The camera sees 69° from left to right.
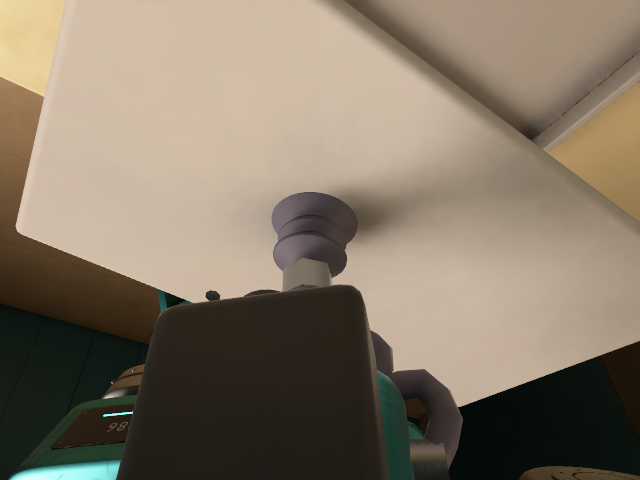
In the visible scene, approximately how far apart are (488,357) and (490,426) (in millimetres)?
2710

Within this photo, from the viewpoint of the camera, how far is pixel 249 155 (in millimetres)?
117

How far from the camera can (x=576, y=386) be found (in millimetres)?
2246

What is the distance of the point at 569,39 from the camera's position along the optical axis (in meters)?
0.37

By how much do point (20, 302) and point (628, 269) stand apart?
236.8 centimetres

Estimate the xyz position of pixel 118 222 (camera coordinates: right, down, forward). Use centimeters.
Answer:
(-6.1, -0.5, 14.1)

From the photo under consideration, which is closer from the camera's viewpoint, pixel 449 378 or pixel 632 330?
pixel 632 330

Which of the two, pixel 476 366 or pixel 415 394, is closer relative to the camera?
pixel 415 394

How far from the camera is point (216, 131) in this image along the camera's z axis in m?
0.11

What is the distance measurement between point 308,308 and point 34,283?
2219 mm

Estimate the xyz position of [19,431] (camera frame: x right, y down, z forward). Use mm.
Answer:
(-1167, 744, 1806)

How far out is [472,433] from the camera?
263.5 centimetres

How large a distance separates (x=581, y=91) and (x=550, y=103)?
26 millimetres

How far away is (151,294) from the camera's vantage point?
2.01m

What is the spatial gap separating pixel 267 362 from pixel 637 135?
0.52 meters

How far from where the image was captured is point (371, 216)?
0.13 metres

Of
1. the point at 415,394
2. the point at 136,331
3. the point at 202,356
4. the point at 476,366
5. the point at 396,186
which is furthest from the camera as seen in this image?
the point at 136,331

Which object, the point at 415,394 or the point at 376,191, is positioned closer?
the point at 415,394

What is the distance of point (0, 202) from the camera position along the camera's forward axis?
62.91 inches

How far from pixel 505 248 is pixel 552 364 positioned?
7.6cm

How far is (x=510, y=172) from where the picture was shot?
0.11 meters

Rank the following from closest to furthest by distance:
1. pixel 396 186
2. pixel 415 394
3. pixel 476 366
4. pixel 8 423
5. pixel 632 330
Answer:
pixel 415 394 → pixel 396 186 → pixel 632 330 → pixel 476 366 → pixel 8 423

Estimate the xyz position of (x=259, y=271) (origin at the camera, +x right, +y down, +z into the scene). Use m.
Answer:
(-0.020, 0.010, 0.154)
